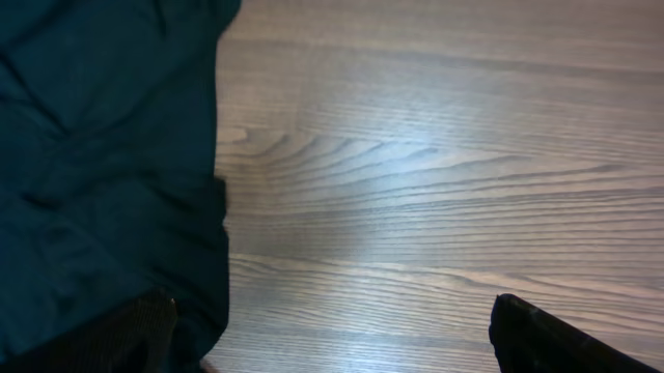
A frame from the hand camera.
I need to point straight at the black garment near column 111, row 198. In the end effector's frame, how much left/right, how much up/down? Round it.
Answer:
Go 0.20 metres to the left and 0.07 metres down.
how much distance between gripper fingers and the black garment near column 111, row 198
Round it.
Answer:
0.30 metres in a straight line.
